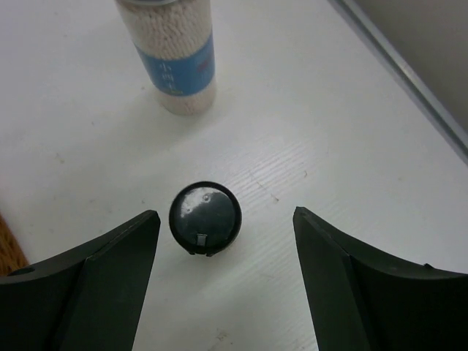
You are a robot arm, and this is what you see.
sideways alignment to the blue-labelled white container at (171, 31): left by 3 cm
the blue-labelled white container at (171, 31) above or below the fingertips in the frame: above
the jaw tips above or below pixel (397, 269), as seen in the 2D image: above
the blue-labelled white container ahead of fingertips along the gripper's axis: 10 cm
